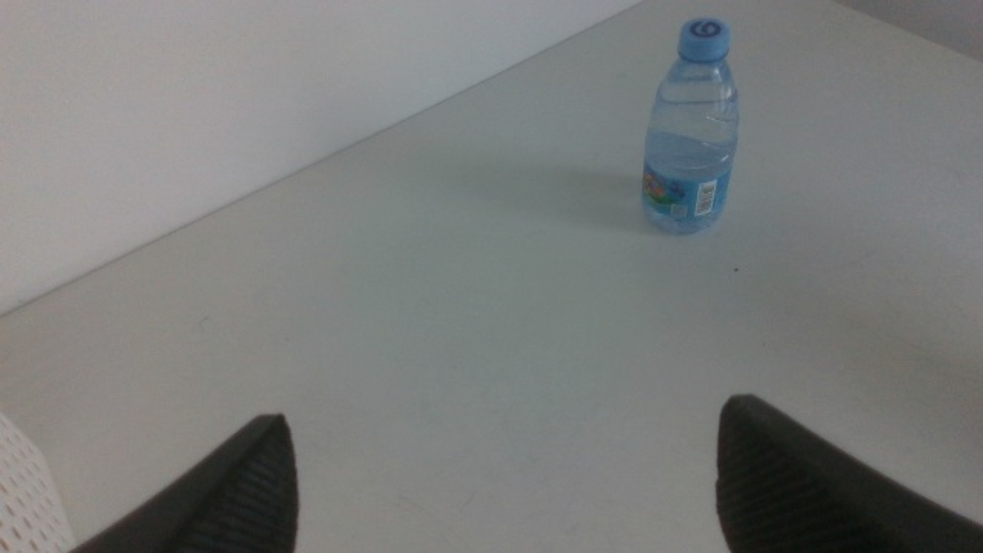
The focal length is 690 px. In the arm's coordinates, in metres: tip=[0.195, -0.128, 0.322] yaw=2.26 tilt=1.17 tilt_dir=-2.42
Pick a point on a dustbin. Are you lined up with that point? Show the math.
Dustbin: pixel (25, 492)
Going straight down, the gripper lands: below the picture
Gap right in the picture ~ -0.301 m
Gap up in the picture ~ 0.141 m
Picture right, in the arm's axes = (cos(yaw), sin(yaw)) = (cos(2.26), sin(2.26)) = (-0.636, 0.772)
Picture up, in the arm's axes = (-sin(yaw), cos(yaw)) = (-0.772, -0.636)
Move = gap right * picture right + gap up * picture up = -0.301 * (-0.636, 0.772) + 0.141 * (-0.772, -0.636) = (0.083, -0.322) m
Target = tip + move = (0.195, -0.128) + (0.083, -0.322) = (0.278, -0.450) m
Length of the move = sqrt(0.083**2 + (-0.322)**2) = 0.333 m
Lined up (within 0.02 m)? 0.333 >= 0.02, so no
